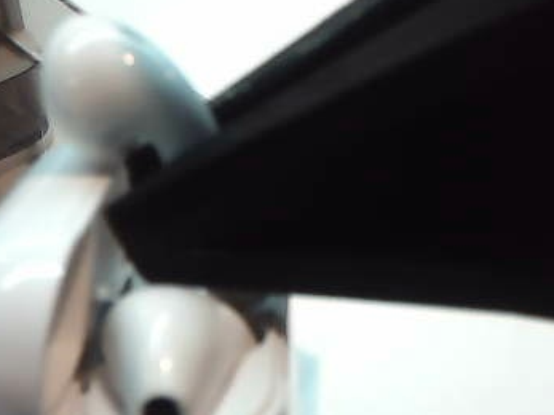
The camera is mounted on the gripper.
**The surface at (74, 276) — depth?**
I'd say 0.070 m.

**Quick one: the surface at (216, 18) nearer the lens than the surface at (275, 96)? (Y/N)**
N

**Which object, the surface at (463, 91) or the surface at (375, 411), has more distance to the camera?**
Probably the surface at (375, 411).

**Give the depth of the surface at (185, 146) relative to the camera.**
The depth is 0.078 m.

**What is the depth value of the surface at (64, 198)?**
Close to 0.077 m.

